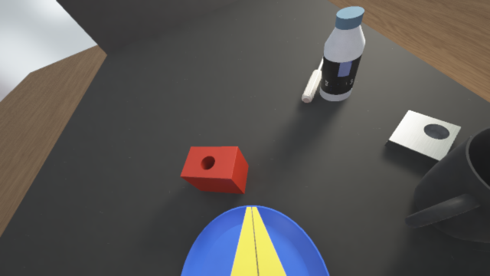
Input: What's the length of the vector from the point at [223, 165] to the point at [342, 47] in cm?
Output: 22.1 cm
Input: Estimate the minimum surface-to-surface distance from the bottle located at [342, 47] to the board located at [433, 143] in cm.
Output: 8.1 cm
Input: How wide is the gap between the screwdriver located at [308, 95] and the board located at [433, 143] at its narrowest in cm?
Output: 12.4 cm
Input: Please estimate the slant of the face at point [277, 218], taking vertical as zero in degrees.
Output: 55 degrees
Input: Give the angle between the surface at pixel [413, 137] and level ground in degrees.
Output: 0 degrees
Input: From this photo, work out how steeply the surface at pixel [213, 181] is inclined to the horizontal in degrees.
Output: 89 degrees
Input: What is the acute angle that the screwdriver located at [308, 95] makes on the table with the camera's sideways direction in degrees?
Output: 63 degrees
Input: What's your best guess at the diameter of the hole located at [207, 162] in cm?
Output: 2.0 cm
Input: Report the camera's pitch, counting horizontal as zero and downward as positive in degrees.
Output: 52 degrees
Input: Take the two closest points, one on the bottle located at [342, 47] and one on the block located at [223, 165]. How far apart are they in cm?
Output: 18.1 cm
